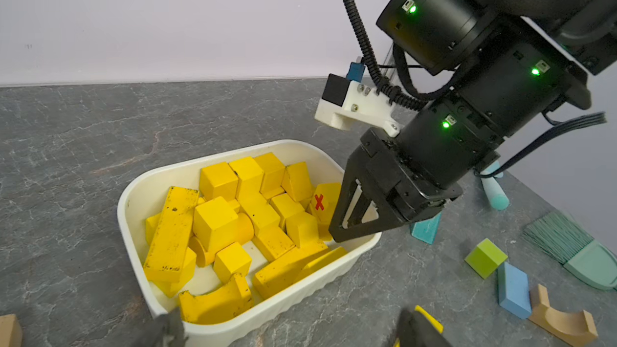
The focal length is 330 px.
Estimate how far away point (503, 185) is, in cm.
60.5
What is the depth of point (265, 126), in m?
0.56
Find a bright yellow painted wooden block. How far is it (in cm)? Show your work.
Position in the image: (217, 176)
Edges: (199, 181), (238, 181)
Size in pixels = 238 − 199 = 39 px
Real size ≈ 4.1 cm
Distance = focal length × real size / size in pixels = 330 × 4.1 / 39 = 34.7 cm
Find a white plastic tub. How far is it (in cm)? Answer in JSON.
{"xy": [143, 196], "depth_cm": 31.4}
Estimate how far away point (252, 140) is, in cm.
51.6
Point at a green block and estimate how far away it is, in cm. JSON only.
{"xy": [485, 257], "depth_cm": 40.7}
